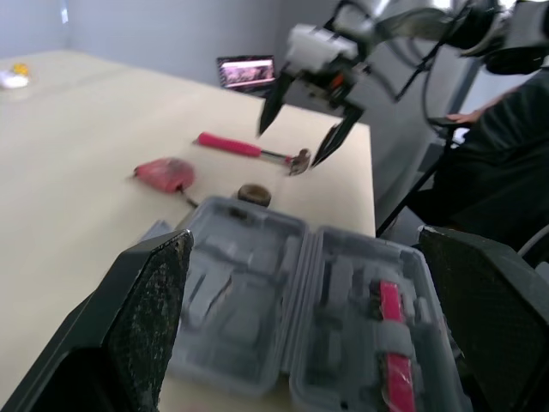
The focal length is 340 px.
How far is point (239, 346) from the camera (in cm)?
23.2
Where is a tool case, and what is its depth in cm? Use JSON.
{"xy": [332, 308], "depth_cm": 27.2}
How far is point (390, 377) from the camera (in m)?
0.222
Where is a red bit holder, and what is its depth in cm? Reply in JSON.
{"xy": [395, 378], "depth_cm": 22.1}
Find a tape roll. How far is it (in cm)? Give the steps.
Pixel: (252, 193)
Endpoints: (239, 189), (270, 198)
Apparent size = √((270 − 239)² + (198 − 189)²) = 32 px
Actual size ≈ 3.9 cm
Depth = focal length × actual size ÷ apparent size = 340 × 3.9 ÷ 32 = 41.4 cm
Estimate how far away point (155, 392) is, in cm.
7.1
